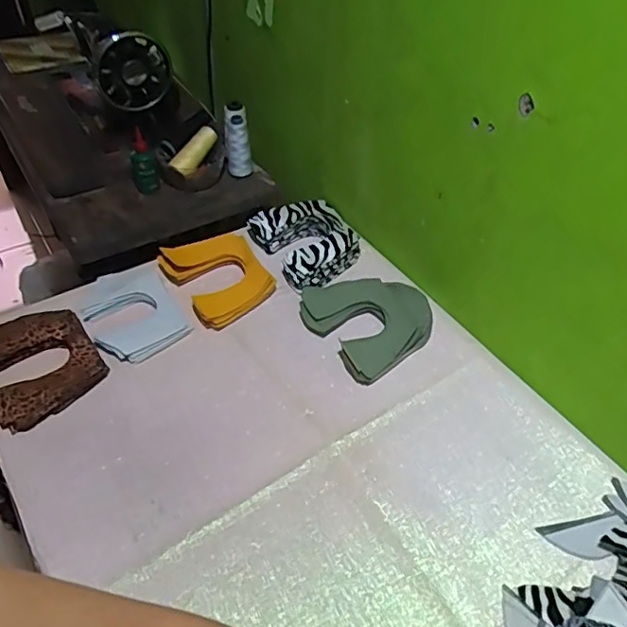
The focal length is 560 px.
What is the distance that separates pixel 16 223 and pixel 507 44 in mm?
2119

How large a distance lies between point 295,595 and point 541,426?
0.366 metres

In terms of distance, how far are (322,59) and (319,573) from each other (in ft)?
2.429

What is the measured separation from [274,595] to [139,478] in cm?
20.6

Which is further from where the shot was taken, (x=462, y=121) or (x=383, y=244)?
(x=383, y=244)

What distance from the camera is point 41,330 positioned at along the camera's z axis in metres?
0.775

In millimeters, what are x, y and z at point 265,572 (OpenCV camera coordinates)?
(-49, 264, 583)

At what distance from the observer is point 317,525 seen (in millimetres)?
618

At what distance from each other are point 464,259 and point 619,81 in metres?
0.322

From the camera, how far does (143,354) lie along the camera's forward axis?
0.777 meters

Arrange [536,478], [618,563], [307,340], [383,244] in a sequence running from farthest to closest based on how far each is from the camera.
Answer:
[383,244]
[307,340]
[536,478]
[618,563]

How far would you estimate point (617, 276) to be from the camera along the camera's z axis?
607 millimetres

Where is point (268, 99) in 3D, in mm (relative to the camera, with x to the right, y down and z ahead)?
(-85, -401, 1053)

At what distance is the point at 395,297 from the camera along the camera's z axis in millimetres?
845

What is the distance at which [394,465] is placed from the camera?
2.199 feet

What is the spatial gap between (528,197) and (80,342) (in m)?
0.595

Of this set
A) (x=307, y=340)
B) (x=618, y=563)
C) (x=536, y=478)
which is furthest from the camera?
(x=307, y=340)

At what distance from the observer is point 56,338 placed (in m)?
0.774

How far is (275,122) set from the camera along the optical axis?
109.0 centimetres

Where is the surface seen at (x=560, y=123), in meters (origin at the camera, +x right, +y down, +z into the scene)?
(0.257, -0.198, 0.578)

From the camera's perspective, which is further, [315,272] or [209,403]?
[315,272]

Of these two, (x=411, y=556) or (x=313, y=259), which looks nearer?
(x=411, y=556)

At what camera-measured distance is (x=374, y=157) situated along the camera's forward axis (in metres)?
0.951
